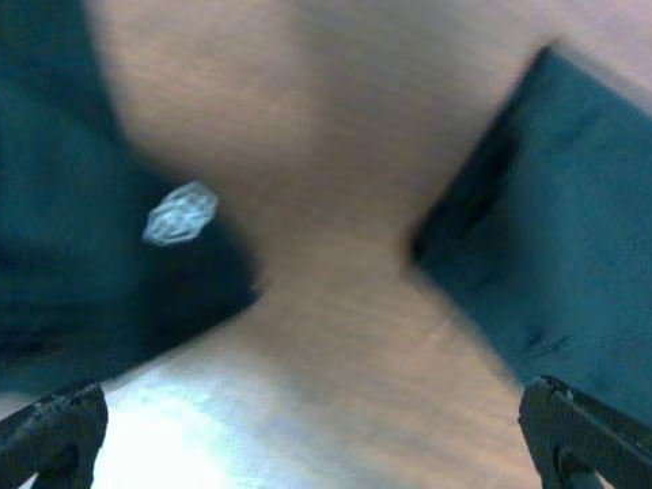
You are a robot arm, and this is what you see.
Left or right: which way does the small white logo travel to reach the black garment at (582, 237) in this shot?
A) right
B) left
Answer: A
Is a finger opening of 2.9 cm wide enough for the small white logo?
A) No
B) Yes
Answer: B
